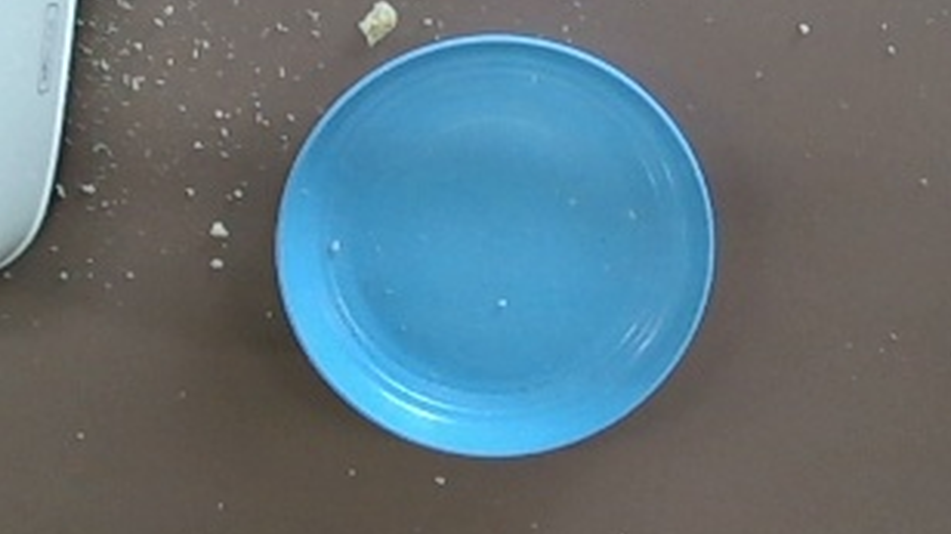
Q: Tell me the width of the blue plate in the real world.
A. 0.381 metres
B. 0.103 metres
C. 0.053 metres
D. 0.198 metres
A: D. 0.198 metres
